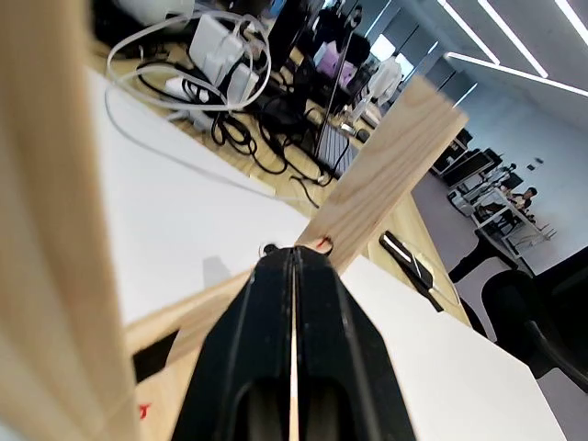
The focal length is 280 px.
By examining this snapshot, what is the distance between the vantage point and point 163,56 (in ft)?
1.691

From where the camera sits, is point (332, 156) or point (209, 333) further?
point (332, 156)

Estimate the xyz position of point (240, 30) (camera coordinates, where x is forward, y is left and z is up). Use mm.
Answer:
(516, 98, 382)

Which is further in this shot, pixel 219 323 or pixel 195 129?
pixel 195 129

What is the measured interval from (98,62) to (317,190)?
1.322 ft

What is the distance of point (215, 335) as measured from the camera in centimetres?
6.2

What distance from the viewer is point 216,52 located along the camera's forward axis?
1.595ft

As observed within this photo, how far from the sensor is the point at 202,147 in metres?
0.414

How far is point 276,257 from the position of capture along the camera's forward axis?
8.1cm

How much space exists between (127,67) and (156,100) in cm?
8.3

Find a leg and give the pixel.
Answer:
(386, 175)

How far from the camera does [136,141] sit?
341 mm

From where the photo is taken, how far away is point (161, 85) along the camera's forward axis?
44.7 cm

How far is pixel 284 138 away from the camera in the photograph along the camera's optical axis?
634 millimetres

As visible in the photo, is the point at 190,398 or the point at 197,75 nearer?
the point at 190,398

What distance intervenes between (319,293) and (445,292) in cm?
65.4

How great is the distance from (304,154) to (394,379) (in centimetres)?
63.4

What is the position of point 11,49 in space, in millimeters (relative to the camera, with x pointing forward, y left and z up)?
(66, 70, 47)
